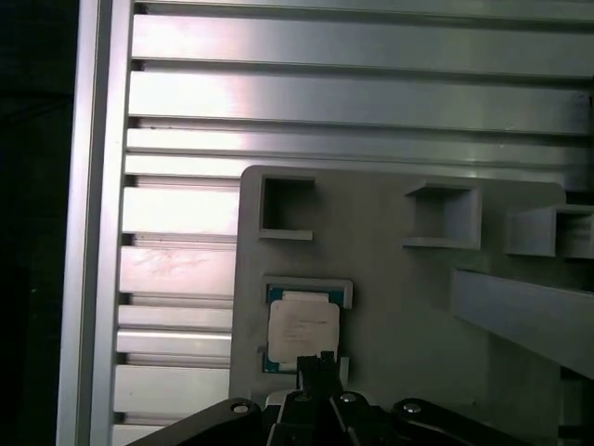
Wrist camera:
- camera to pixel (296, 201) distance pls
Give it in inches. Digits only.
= 10
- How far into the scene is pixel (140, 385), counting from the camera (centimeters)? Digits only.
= 25
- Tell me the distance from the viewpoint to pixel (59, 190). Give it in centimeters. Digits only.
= 109
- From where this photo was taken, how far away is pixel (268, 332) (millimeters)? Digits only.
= 225
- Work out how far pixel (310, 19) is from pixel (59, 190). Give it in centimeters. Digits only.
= 109
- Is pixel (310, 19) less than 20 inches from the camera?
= yes
